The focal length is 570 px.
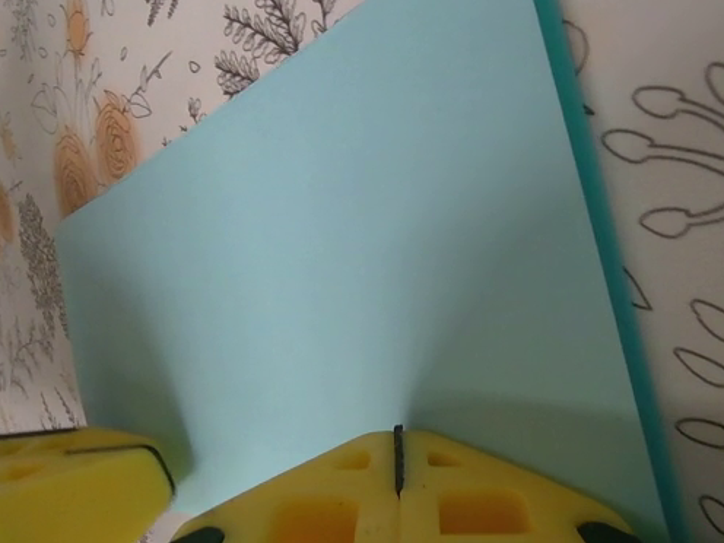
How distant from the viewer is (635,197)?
60 mm

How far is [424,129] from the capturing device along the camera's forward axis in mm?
78

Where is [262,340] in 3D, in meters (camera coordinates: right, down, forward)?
(-0.021, 0.014, 0.120)

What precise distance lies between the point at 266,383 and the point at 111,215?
0.080 metres

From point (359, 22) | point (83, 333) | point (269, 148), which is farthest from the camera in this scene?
point (83, 333)

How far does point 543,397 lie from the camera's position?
73 millimetres

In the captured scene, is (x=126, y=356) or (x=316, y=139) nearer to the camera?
(x=316, y=139)

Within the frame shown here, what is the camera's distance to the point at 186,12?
119 millimetres

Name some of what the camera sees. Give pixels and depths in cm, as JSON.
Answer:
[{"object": "sheet", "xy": [346, 228], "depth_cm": 9.4}]

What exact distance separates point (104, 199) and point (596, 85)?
0.490ft

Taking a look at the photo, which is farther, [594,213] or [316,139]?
[316,139]

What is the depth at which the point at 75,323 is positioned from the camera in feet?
0.690

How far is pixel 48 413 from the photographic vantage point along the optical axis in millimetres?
284

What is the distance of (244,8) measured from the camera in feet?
0.339

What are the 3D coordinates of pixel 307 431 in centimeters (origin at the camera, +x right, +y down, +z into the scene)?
(-1.1, 3.2, 11.5)

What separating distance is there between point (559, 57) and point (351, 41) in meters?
0.035

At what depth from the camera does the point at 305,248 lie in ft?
0.338

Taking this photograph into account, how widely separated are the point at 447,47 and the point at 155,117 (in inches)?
3.53
